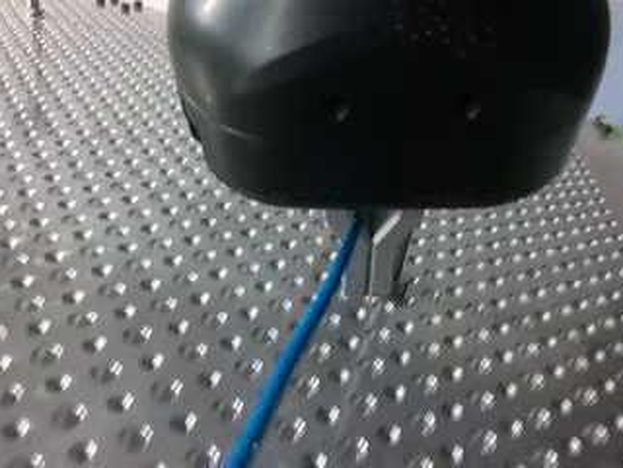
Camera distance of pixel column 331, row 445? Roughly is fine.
18cm or so.

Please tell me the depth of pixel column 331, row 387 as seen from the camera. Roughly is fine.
Somewhere near 20cm.

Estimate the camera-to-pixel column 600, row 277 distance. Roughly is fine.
Its depth is about 31cm.

